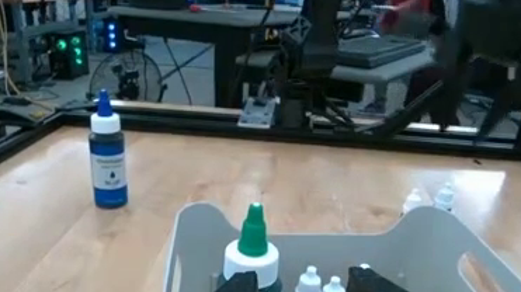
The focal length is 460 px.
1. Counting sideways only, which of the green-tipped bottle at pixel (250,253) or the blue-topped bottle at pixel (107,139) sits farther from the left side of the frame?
The green-tipped bottle
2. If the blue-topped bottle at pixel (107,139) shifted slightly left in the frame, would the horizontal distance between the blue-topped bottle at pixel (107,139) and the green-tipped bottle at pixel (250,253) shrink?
No
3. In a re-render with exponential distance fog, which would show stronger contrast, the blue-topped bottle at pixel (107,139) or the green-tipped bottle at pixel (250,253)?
The green-tipped bottle
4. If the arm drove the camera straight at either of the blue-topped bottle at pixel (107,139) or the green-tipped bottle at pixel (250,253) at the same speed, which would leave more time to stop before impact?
The blue-topped bottle
